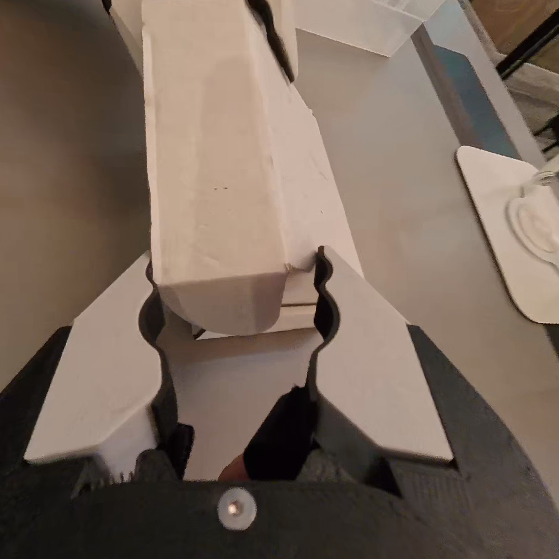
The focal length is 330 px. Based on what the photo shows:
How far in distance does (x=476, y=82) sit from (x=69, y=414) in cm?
67.2

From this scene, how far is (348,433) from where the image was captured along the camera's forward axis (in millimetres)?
68

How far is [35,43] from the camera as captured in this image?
0.232m

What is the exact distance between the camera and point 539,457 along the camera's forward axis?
0.299 metres

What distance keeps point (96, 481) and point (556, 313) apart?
1.500 ft

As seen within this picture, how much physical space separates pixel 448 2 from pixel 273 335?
0.722 meters

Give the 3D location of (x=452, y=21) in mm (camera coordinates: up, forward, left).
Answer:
(434, 600, -283)

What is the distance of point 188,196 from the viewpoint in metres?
0.123

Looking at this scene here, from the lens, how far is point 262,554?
0.044 m

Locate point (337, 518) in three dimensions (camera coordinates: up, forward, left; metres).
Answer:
(-0.035, 0.050, -0.008)

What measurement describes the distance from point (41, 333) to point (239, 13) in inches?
7.64

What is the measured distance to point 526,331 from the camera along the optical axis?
35.7 cm

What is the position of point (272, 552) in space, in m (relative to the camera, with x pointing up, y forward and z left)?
(-0.037, 0.045, 0.001)

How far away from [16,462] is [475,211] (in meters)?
0.452

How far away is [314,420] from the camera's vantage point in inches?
3.10

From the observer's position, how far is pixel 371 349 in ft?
0.284

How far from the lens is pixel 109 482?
0.061 metres
